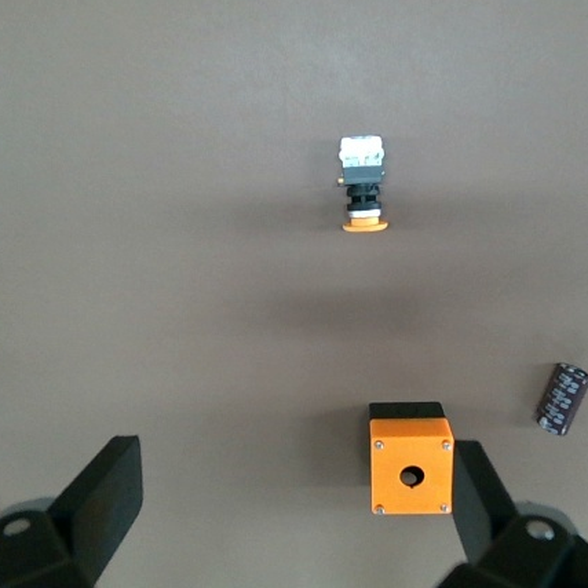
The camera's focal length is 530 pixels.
> To get the orange box @ (x=411, y=477) out of the picture by the shortest sideways route, do I slide it left or right?
right
> If the orange box @ (x=411, y=477) were pushed to the right in the image, would it end up nearer the photo's centre?
no
